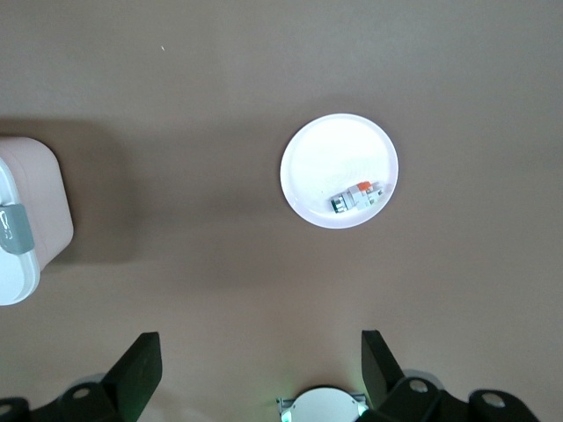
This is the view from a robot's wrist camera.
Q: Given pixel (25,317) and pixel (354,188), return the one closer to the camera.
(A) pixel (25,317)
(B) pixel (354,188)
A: (B)
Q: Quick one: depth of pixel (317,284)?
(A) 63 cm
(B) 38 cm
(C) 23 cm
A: (A)
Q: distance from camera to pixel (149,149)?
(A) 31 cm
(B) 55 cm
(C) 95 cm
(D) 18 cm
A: (B)
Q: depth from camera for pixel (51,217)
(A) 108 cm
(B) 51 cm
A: (B)
